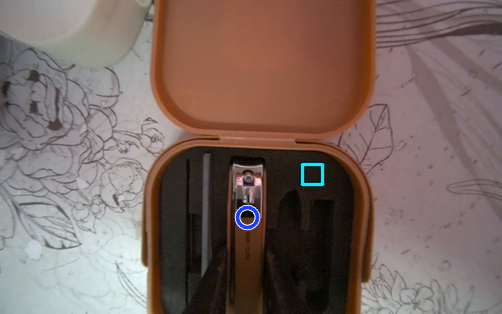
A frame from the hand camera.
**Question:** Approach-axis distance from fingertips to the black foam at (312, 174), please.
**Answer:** Approximately 1.3 cm

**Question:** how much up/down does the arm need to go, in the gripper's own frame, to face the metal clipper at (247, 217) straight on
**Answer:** Up: 2.6 cm

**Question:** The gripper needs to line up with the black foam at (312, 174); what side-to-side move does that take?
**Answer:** Right: 3.3 cm

